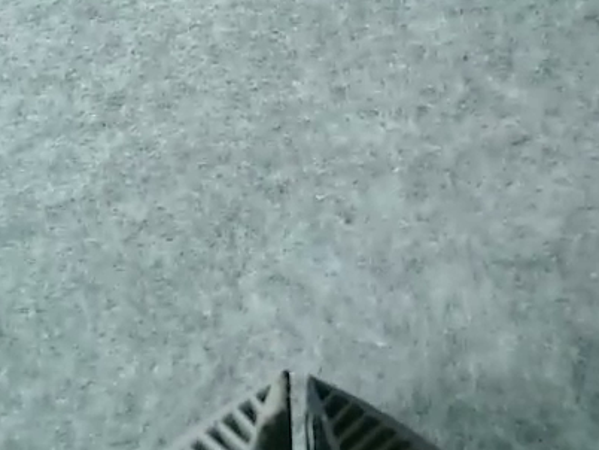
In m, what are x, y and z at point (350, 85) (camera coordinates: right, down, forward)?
(0.016, -0.043, 0.213)

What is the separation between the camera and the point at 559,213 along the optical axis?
0.598ft

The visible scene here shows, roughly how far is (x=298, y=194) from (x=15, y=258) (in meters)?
0.083

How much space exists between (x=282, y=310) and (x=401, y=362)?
0.116 ft

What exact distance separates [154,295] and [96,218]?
0.107 ft

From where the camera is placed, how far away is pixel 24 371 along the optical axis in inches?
7.25

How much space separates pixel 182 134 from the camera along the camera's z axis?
0.214 metres

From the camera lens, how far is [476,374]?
16.4cm

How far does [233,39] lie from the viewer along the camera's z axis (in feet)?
0.748

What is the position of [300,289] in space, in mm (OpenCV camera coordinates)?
(0, 18, 183)

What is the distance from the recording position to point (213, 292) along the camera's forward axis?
18.5cm

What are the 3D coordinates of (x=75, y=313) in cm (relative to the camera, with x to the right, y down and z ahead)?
(-6.1, 2.4, 18.9)

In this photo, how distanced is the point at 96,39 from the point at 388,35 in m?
0.097

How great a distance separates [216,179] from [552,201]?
97 millimetres

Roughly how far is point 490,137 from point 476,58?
0.097 feet

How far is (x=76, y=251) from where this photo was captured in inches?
7.80

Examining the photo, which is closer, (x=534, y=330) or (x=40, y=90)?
(x=534, y=330)

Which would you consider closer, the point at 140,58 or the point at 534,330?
the point at 534,330

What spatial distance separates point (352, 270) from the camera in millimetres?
184

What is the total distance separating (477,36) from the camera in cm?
21.5
